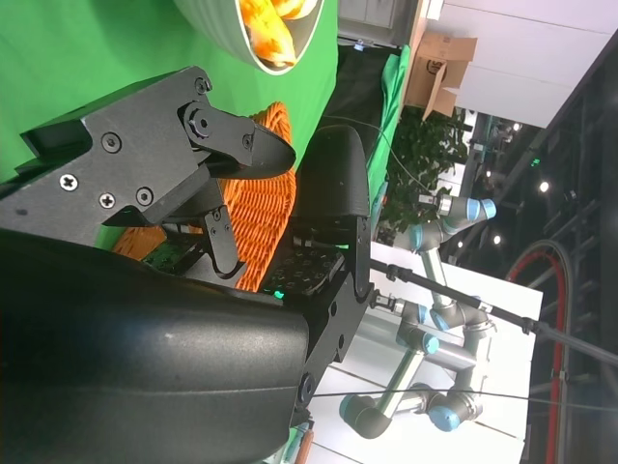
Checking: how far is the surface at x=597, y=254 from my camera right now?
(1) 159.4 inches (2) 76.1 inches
1

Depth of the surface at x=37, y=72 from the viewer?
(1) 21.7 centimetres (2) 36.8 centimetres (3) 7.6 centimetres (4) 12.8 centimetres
1

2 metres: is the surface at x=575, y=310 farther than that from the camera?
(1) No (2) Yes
2

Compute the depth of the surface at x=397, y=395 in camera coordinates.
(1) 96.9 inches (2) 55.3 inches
2

